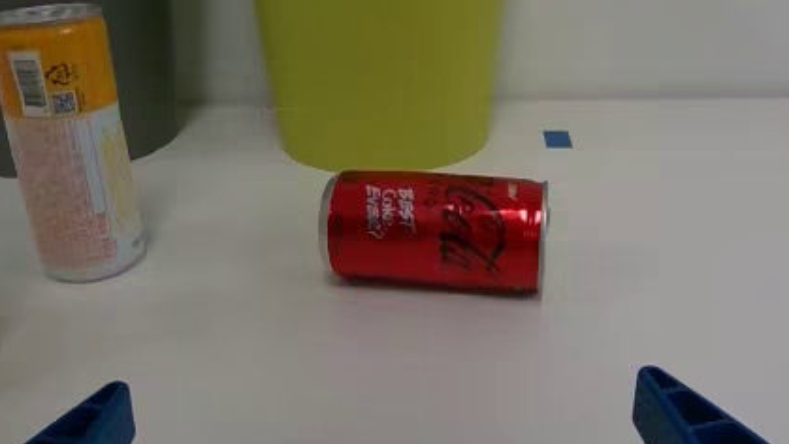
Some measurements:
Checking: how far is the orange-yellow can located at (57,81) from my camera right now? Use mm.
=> 336 millimetres.
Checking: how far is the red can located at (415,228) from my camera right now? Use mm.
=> 338 millimetres.
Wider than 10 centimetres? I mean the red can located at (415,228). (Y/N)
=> N.
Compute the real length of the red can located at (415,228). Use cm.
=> 10.4 centimetres.
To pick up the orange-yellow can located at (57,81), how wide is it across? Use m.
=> 0.052 metres.
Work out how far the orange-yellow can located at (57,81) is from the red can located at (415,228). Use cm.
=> 17.7 centimetres.
